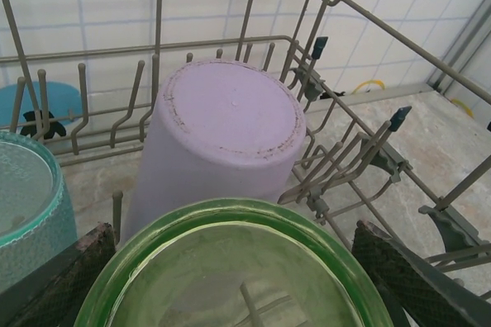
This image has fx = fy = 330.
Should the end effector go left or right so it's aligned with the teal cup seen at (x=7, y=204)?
Left, that's it.
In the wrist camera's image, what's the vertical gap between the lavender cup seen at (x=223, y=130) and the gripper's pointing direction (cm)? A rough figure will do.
Go 2 centimetres up.
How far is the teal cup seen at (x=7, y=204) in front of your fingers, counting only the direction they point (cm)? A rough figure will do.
Roughly 2 centimetres.
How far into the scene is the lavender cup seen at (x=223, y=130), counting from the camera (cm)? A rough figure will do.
It's 12 centimetres away.
